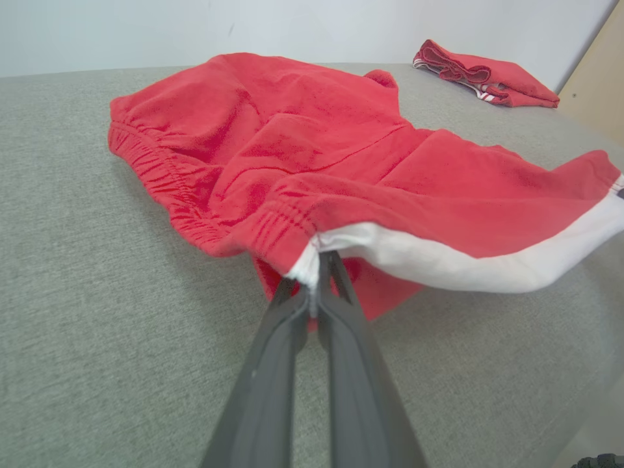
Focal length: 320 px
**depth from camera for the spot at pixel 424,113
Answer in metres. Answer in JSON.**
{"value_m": 0.378}

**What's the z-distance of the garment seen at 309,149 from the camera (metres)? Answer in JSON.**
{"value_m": 0.240}

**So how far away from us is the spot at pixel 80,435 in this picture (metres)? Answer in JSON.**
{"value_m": 0.114}

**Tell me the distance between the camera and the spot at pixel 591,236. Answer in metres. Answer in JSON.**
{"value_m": 0.205}

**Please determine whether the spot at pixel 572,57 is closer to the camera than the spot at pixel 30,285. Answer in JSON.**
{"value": false}

